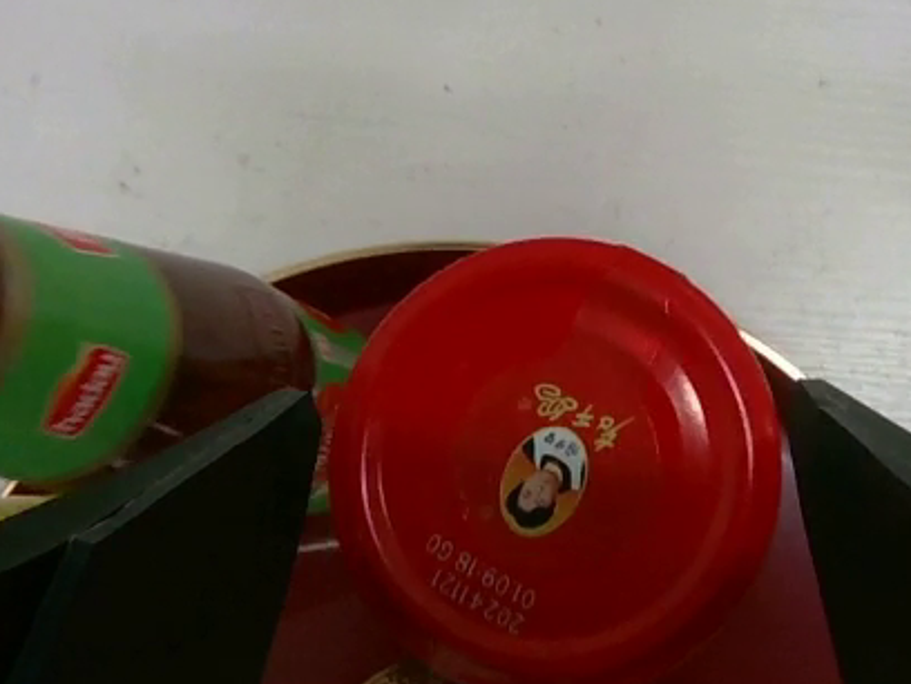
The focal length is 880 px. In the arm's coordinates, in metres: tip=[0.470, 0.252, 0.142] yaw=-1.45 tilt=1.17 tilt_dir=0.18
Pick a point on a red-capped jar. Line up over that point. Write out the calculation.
Red-capped jar: at (559, 428)
Spot straight below the gripper: (550, 405)
Offset right in the picture ≈ 0.005 m
Offset up in the picture ≈ -0.007 m
Picture right, in the arm's axes = (cos(yaw), sin(yaw)) = (cos(-1.45), sin(-1.45)) = (0.121, -0.993)
Picture up, in the arm's axes = (-sin(yaw), cos(yaw)) = (0.993, 0.121)
Move = offset right × picture right + offset up × picture up = 0.005 × (0.121, -0.993) + (-0.007) × (0.993, 0.121) = (-0.006, -0.006) m
New position = tip + move = (0.470, 0.252) + (-0.006, -0.006) = (0.464, 0.246) m
Distance to move = √((-0.006)² + (-0.006)²) = 0.008 m
Already lined up (within 0.02 m)? 0.008 < 0.02, so yes
